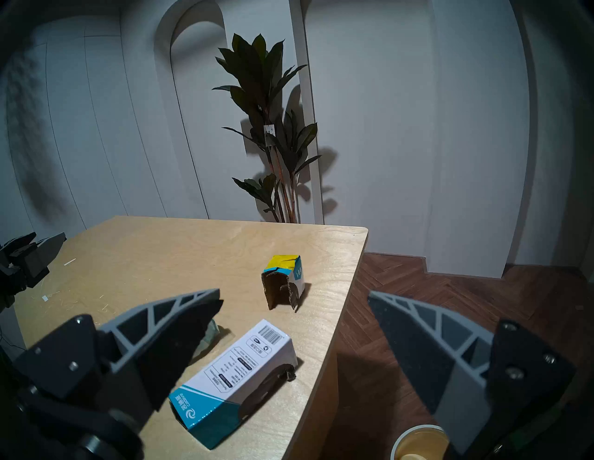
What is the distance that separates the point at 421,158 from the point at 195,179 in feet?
6.54

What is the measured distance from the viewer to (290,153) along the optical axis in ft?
4.64

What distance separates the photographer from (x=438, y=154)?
124.6cm

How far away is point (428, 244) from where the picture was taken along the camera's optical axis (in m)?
1.49

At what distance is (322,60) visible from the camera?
1.36 meters

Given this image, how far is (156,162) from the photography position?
6.882ft

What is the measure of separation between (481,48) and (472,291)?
1.36 metres

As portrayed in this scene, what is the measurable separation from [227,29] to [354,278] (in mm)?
1808

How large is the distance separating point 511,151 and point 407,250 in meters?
0.94

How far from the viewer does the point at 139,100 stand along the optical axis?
6.037 ft

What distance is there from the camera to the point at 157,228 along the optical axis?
29.18 inches

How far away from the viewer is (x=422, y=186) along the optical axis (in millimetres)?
1444

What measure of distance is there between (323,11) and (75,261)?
1.84m

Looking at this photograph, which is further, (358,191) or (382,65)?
(358,191)

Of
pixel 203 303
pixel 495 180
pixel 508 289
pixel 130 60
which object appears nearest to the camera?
pixel 203 303

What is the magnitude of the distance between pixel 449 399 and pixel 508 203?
158.5cm

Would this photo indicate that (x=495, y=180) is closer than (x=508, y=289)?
Yes

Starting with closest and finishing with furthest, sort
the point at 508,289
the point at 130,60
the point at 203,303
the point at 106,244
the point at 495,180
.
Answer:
the point at 203,303 < the point at 106,244 < the point at 495,180 < the point at 508,289 < the point at 130,60

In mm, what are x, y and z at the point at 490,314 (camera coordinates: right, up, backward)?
(1066, -452, -1050)

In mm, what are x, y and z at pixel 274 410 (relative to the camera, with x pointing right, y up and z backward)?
(-19, -177, -202)

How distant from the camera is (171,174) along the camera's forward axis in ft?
6.88

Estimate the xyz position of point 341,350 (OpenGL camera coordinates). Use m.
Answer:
(0.230, -0.577, -1.049)
